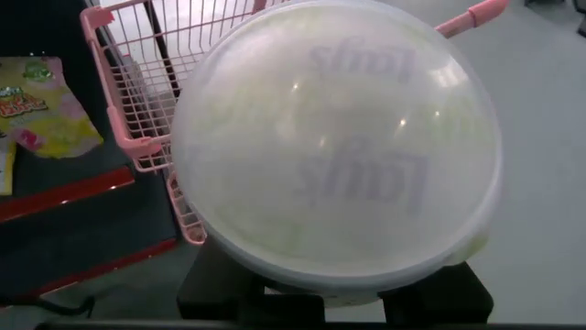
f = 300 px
1. Let me know the depth of the point at <511, 148>. (in cm) Round it. Just the number.
157
2. Depth-wise, the point at <81, 192> or the point at <548, 180>: which comes first?
point at <81, 192>
3. Figure out whether the point at <38, 131> or the point at <96, 253> is nearer the camera.
point at <38, 131>
4. How much further away from here is the point at <127, 224> than the point at <68, 174>? (in cm) Round it. Just the number.
34
5. how far between the point at <511, 148> and the point at <38, 131>
(in cm) Round it. Just the number.
191
6. What's the spatial distance between the point at <81, 192> and the point at <68, 174>? (in cm) Round it. Just the number.
4
7. I need the actual distance from the point at <548, 180> to the point at <127, 224>, not the on-screen one. (in cm) Round it. Just the number.
190
